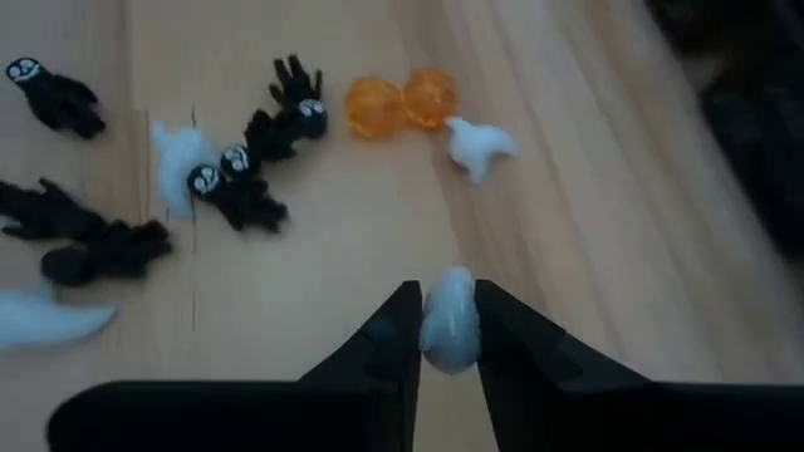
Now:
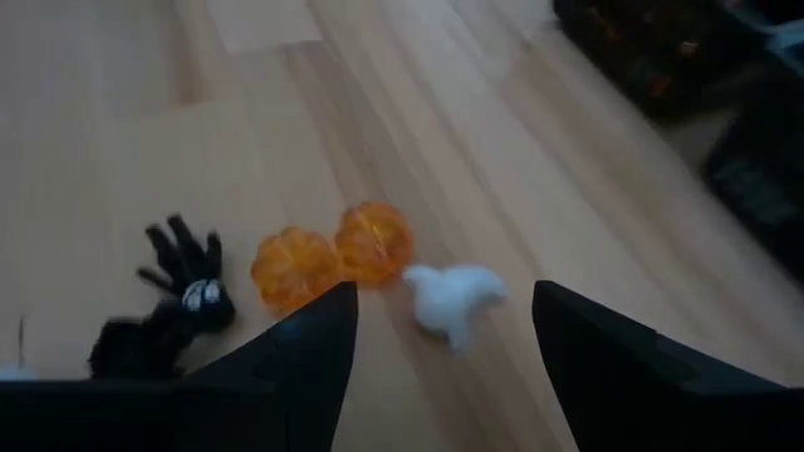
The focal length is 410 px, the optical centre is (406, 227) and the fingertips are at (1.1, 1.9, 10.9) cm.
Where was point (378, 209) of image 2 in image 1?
[438, 75]
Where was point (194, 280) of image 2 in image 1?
[304, 98]
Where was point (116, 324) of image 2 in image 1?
[261, 113]
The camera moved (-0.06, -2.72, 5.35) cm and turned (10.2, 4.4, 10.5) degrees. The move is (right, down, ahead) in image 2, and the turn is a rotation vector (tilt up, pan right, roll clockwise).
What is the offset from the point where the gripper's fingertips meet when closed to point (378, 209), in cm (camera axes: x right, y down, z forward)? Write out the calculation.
In image 1: (438, 75)
Lens distortion: small
Corrected for the turn = (438, 75) rotated by (-10.2, -4.4, -10.5) degrees = (385, 153)
Parallax in y = 153 - 209 = -56 px
Pixels from centre = 153 - 227 = -74 px
Depth = (focal length · move down - pixels from centre · move ahead) / parallax = (410 · (-2.72) - (-74) · 5.35) / (-56) = (-1115.2 - (-395.9)) / (-56) = -719.3 / (-56) = 12.8 cm
Right of the camera = (x - centre x) · depth / focal length = (378 - 406) · 12.8 / 410 = -0.9 cm
Down from the camera = (y - centre y) · depth / focal length = (209 - 227) · 12.8 / 410 = -0.6 cm
From the fingertips = (right, down, depth) - fingertips = (-0.9, -0.6, 12.8) - (1.1, 1.9, 10.9) = (-2.0, -2.5, 1.9) cm
Would closing now pinch that exact spot? no
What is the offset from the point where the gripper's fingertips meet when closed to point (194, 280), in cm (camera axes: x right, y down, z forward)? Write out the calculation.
In image 1: (304, 98)
Lens distortion: small
Corrected for the turn = (304, 98) rotated by (-10.2, -4.4, -10.5) degrees = (259, 195)
Parallax in y = 195 - 280 = -85 px
Pixels from centre = 195 - 227 = -32 px
Depth = (focal length · move down - pixels from centre · move ahead) / parallax = (410 · (-2.72) - (-32) · 5.35) / (-85) = (-1115.2 - (-171.2)) / (-85) = -944 / (-85) = 11.1 cm
Right of the camera = (x - centre x) · depth / focal length = (194 - 406) · 11.1 / 410 = -5.7 cm
Down from the camera = (y - centre y) · depth / focal length = (280 - 227) · 11.1 / 410 = 1.4 cm
From the fingertips = (right, down, depth) - fingertips = (-5.7, 1.4, 11.1) - (1.1, 1.9, 10.9) = (-6.8, -0.5, 0.2) cm
Would closing now pinch that exact spot? no
